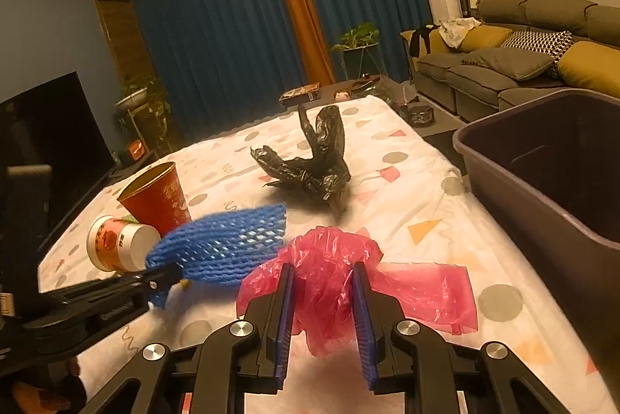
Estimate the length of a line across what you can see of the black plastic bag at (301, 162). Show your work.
Real span ≈ 9.1 cm
Opposite edges: (262, 168), (343, 156)
Span in the image = √((343 - 262)² + (168 - 156)²) = 82 px
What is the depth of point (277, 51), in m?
2.866
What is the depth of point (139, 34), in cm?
249.9
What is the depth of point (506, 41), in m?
1.572
